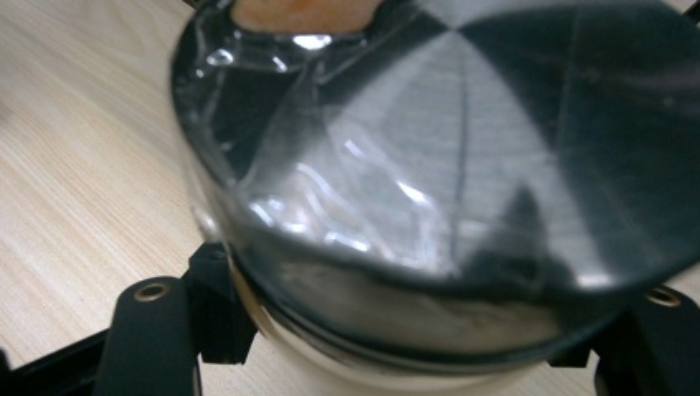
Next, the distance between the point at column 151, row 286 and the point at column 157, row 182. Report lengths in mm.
approx. 235 mm
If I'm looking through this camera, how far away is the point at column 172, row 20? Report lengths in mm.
approx. 339 mm
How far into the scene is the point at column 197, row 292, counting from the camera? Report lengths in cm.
approx. 7.8 cm
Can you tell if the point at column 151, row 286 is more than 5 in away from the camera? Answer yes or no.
no
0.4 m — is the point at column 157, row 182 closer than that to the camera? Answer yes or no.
yes
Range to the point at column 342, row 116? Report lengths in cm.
approx. 24.3 cm
